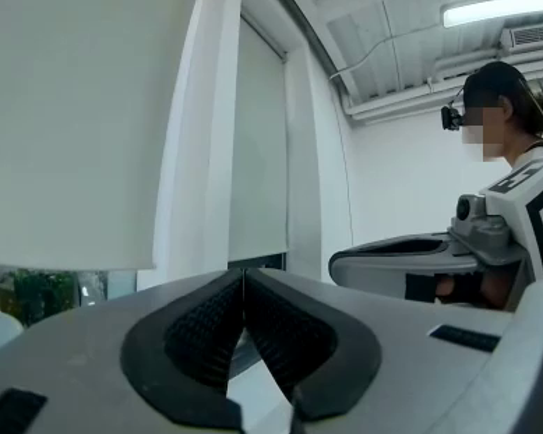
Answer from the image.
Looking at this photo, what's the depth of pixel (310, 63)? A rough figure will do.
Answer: Approximately 143 centimeters.
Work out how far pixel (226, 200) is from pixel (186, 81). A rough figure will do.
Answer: ~48 centimeters
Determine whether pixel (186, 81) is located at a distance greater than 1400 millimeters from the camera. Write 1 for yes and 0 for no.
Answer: 0
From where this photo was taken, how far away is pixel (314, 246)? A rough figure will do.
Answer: 130 centimeters, roughly.
